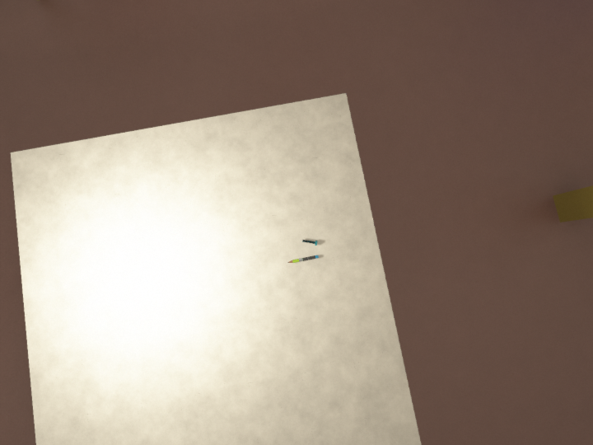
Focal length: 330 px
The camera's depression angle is 83°.
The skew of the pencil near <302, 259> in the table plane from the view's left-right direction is 11°.
